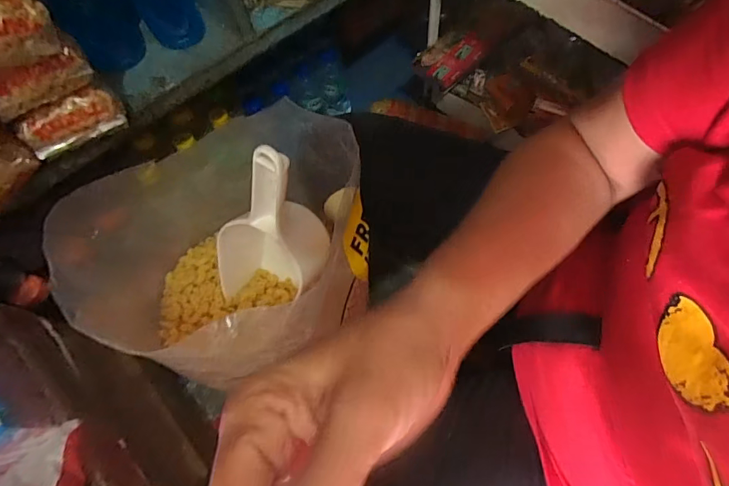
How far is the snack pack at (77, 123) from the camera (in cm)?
41.9
